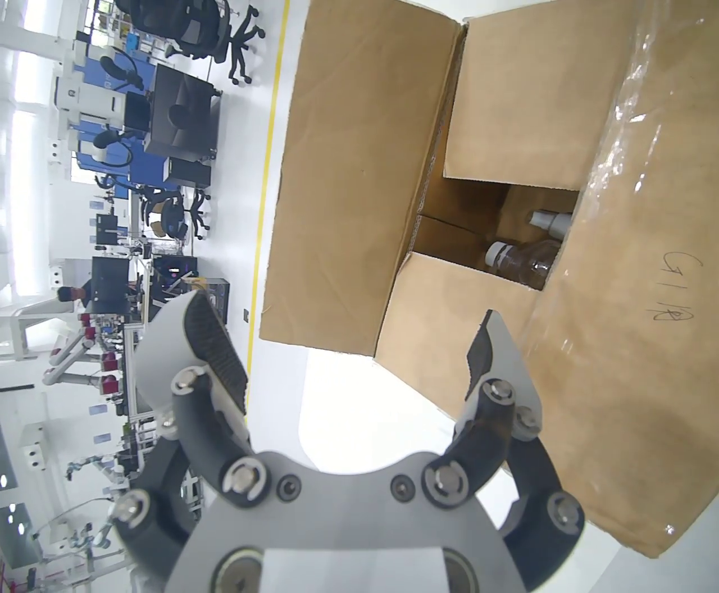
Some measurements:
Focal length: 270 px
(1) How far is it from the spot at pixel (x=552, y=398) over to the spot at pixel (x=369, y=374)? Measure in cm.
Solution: 32.9
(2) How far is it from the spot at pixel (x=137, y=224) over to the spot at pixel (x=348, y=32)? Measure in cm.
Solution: 494.7
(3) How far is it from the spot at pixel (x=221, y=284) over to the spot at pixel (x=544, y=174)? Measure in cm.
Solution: 293.4
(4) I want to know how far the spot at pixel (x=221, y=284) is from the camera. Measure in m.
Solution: 2.728
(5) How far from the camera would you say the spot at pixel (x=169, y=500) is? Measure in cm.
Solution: 6.6
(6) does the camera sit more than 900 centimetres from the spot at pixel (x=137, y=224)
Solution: Nope.
